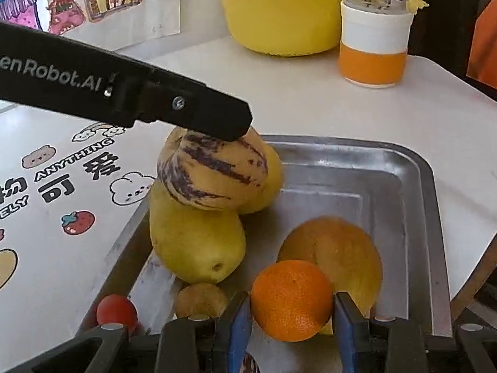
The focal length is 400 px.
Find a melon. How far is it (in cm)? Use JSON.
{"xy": [206, 172], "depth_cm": 17.3}
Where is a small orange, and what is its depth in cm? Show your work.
Location: (291, 295)
Endpoints: (291, 260), (291, 341)
Span in pixels = 341 - 260 = 81 px
Physical span: about 2.9 cm
Distance from the camera = focal length * physical span / span in pixels = 400 * 2.9 / 81 = 14.3 cm
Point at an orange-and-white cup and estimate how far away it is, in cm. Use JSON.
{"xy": [374, 35], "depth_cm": 39.4}
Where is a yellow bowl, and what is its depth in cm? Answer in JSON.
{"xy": [288, 23], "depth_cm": 43.9}
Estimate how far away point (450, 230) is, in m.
0.26
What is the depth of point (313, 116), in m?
0.39
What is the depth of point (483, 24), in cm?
61.2
